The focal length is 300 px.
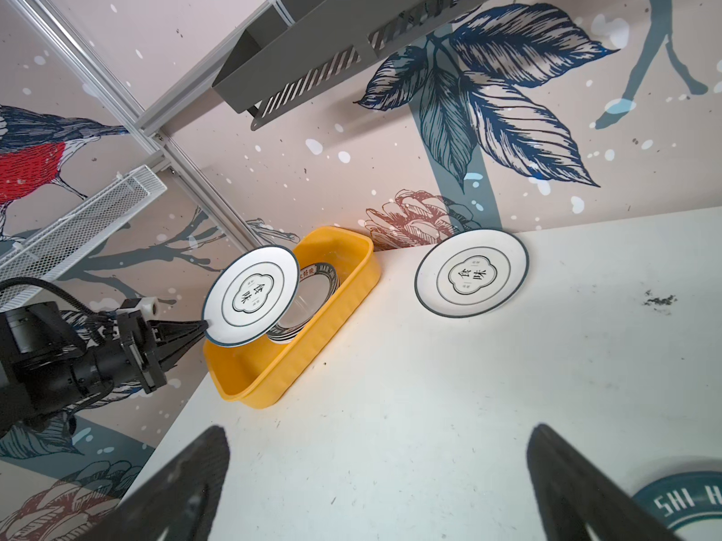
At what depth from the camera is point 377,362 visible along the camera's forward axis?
46.7 centimetres

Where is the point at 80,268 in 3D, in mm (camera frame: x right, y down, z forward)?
(-521, -5, 597)

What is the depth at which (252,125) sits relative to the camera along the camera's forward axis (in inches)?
15.91

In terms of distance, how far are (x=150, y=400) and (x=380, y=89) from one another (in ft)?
2.379

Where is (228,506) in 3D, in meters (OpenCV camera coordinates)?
(-0.184, 0.307, 0.439)

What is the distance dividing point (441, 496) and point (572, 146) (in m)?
0.441

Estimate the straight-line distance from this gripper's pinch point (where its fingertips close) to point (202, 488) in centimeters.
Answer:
4.8

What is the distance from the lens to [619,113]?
0.354 meters

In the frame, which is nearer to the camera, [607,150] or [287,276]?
[607,150]

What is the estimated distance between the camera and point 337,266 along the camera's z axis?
67.4cm

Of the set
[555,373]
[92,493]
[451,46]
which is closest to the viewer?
[555,373]

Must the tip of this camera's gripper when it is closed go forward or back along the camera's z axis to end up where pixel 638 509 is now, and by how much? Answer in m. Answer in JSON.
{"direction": "back", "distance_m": 0.035}

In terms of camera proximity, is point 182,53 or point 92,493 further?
point 92,493

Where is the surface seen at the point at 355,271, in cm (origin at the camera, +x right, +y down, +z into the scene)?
(-0.8, 0.2, 53.1)

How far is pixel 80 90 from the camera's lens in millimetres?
608

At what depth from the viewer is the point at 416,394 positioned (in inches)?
15.80

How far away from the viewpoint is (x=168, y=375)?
69.7 centimetres

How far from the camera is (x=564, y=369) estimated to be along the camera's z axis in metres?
0.329

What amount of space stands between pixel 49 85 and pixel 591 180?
3.031 feet

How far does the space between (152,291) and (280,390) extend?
0.388m

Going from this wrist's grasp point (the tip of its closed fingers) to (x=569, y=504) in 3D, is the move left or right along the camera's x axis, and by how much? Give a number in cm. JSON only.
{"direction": "right", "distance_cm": 4.7}

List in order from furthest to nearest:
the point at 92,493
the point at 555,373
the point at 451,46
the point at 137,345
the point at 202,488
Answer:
1. the point at 92,493
2. the point at 137,345
3. the point at 451,46
4. the point at 555,373
5. the point at 202,488

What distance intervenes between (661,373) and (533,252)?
212 mm

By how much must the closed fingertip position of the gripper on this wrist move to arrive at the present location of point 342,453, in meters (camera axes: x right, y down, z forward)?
(-0.028, 0.175, 0.306)

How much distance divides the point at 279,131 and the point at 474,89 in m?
0.357

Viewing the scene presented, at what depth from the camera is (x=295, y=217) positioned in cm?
73.0

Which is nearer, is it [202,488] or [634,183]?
[202,488]
